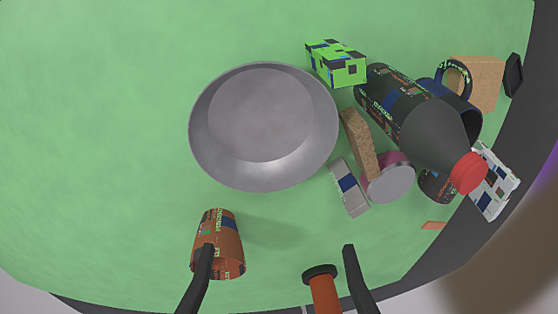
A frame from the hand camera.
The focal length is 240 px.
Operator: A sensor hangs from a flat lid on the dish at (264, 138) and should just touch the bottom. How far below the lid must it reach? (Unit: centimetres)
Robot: 3.7 cm
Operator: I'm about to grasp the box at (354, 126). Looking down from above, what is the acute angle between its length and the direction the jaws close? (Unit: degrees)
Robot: 63 deg
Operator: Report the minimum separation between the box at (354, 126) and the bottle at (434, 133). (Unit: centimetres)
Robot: 0.8 cm
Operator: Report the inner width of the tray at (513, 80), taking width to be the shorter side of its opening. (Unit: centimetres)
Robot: 4.4 cm
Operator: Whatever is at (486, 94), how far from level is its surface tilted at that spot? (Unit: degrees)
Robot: 0 deg
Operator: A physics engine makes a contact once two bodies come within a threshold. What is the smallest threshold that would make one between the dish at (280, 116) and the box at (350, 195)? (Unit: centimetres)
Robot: 3.9 cm
